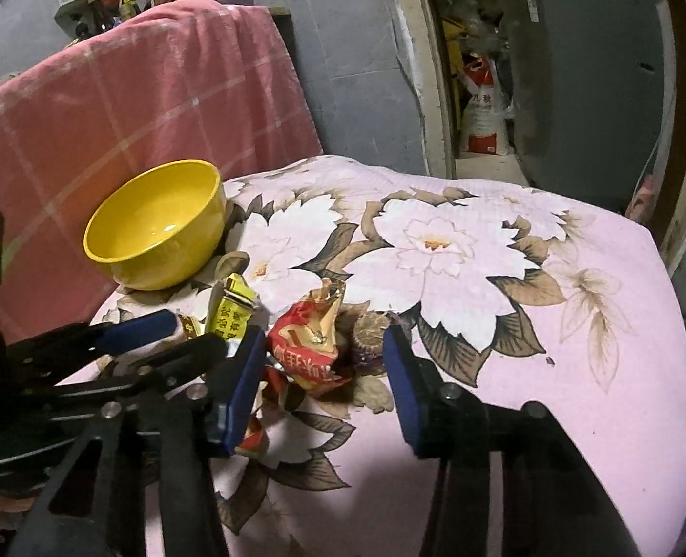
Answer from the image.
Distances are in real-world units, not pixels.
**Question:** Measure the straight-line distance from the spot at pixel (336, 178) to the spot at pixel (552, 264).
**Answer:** 0.181 metres

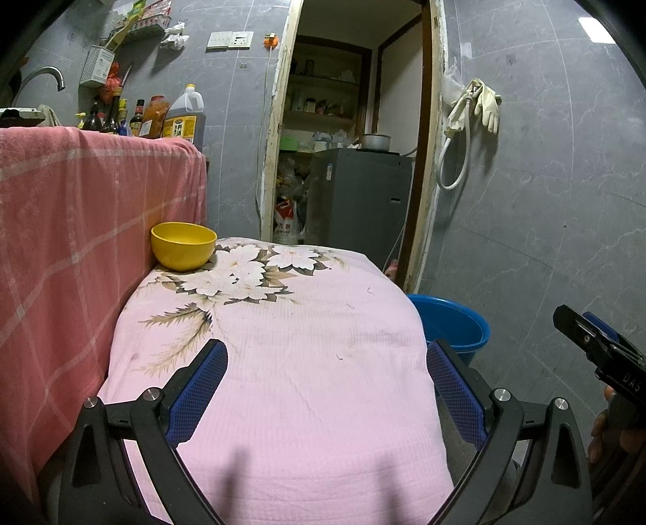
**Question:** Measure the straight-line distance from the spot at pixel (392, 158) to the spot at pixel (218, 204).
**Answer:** 1.005 metres

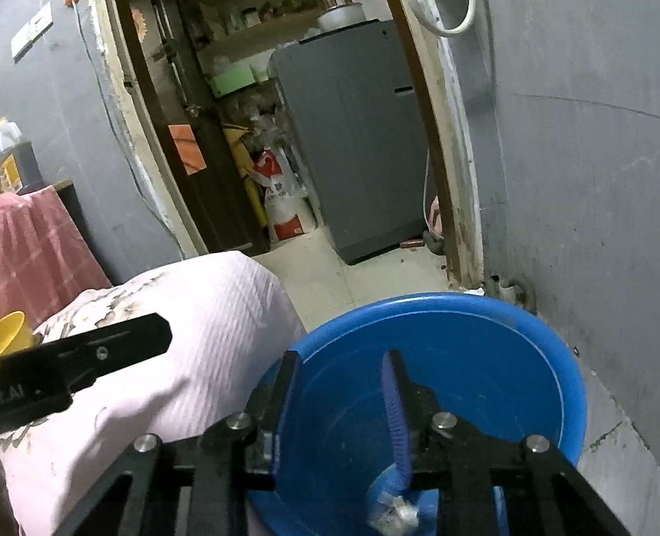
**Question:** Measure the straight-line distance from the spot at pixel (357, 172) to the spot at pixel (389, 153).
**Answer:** 0.132 metres

